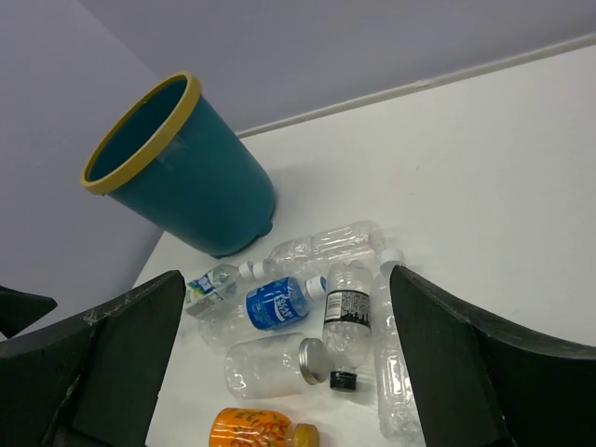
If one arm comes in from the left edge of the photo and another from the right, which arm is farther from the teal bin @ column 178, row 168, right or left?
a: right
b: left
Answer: a: right
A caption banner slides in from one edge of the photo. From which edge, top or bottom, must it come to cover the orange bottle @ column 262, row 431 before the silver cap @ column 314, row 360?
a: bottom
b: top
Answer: a: bottom
